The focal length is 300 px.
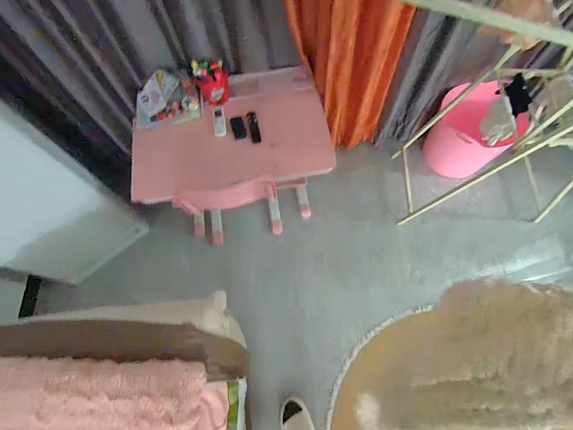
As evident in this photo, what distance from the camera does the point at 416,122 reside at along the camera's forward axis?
1.664 meters

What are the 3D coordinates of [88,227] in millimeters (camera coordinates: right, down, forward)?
(-982, 61, 1473)

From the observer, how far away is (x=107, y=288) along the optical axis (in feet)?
5.139

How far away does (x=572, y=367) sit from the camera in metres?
0.313

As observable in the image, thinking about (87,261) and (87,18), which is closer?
(87,18)

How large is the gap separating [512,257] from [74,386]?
6.592 ft

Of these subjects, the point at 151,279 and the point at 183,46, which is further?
the point at 151,279

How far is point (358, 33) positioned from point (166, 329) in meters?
1.308

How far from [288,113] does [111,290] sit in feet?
4.250

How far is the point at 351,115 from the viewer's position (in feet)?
5.339

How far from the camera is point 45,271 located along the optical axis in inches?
54.10

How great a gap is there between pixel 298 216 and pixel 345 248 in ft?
1.010

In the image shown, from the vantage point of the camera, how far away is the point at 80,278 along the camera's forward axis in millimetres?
1479

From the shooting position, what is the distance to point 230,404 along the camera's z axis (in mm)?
1000

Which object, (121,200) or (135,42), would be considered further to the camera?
(121,200)

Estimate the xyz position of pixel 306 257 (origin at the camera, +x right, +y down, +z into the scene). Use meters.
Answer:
(0.106, 0.227, 1.605)

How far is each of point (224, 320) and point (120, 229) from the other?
0.871m

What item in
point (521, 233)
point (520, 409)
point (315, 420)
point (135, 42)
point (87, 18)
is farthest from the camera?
point (521, 233)

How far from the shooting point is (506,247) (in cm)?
162.6

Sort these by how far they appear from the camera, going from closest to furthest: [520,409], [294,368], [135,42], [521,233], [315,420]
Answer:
[520,409] < [135,42] < [315,420] < [294,368] < [521,233]

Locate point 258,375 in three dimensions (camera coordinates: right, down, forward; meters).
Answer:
(-0.137, 0.791, 1.459)

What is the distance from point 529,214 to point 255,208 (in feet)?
5.638

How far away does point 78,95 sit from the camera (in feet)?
3.850
